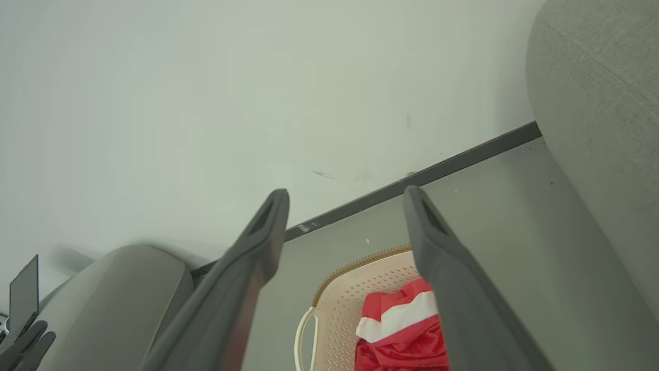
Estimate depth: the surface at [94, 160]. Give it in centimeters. About 82.2 cm from the camera.
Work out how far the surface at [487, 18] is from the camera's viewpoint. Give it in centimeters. Roughly 46.0 cm from the viewpoint.
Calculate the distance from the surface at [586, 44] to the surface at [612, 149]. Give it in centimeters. Best guess: 10.3 cm.
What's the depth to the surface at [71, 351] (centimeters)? Somewhere near 66.7 cm.
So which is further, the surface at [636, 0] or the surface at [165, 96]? My answer is the surface at [165, 96].
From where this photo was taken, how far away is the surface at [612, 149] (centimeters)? I'd estimate 23.1 cm.
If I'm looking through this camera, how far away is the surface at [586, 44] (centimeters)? It's 25.6 cm away.
